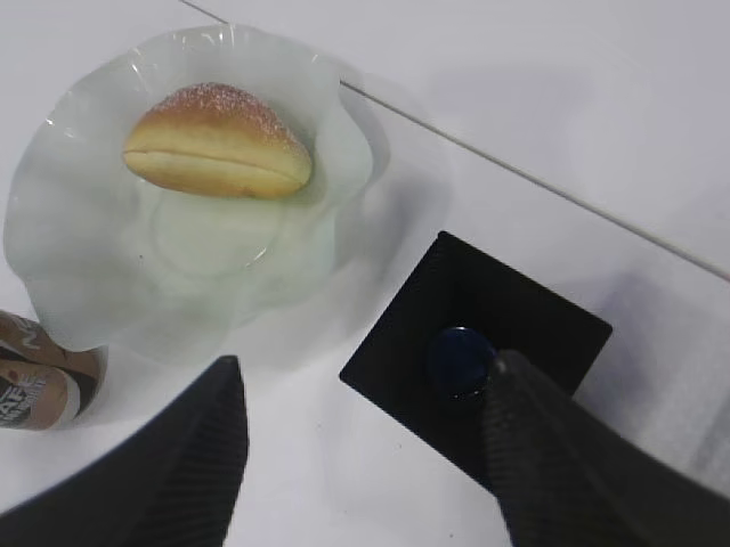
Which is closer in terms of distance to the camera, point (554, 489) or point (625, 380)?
point (554, 489)

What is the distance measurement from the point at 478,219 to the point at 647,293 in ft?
0.324

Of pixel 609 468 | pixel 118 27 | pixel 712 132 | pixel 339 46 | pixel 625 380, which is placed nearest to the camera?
pixel 609 468

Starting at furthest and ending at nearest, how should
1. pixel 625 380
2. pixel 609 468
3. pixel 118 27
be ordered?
1. pixel 118 27
2. pixel 625 380
3. pixel 609 468

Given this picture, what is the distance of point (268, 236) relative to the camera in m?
0.354

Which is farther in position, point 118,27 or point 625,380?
point 118,27

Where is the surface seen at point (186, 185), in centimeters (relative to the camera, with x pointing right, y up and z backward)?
(-10.9, 4.0, -33.8)

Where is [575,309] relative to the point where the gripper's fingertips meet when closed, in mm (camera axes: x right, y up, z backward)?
(75, 5, -77)

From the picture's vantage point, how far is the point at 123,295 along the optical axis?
0.340 meters

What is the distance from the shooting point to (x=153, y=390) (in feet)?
1.091

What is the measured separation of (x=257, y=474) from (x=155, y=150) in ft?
0.628

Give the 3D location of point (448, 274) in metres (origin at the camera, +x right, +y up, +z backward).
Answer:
(0.036, -0.010, -0.247)

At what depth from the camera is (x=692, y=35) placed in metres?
0.354

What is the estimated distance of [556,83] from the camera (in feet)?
1.181

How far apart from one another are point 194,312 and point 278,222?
7.5 cm

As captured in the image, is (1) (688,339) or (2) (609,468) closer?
(2) (609,468)

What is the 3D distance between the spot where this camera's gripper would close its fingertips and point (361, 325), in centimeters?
20.3

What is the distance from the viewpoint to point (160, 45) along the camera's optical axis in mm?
365

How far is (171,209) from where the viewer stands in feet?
1.230

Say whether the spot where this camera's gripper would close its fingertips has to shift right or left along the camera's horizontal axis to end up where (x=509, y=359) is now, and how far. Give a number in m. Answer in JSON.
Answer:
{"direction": "right", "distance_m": 0.030}

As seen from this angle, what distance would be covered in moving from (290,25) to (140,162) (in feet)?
0.542

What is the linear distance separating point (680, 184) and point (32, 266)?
36.9 cm

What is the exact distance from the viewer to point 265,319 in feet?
1.104

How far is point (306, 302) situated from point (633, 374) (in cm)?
18.2

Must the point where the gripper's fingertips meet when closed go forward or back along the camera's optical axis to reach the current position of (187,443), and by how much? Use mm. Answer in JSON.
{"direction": "back", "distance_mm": 37}

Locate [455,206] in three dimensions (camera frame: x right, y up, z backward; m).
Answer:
(0.054, 0.027, -0.341)

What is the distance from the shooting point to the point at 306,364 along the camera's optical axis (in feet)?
1.052
